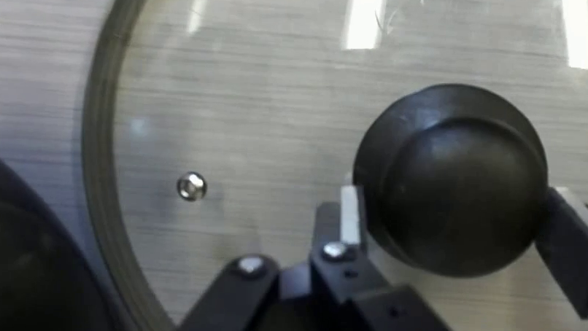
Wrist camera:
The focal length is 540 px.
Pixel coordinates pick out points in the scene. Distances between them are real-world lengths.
Point (468, 136) to point (494, 68), how far?
Approx. 5.4 cm.
Kindly provide the distance between point (85, 309) and point (403, 65).
Approx. 13.9 cm.
Between point (567, 175) and point (570, 116), what's the distance?
Approx. 2.2 cm.
Which object, point (468, 136) or point (494, 68), has more distance to the camera?
Point (494, 68).
Work out how far point (567, 175) is from the camera's viewpoint.
Approx. 18.6 cm.
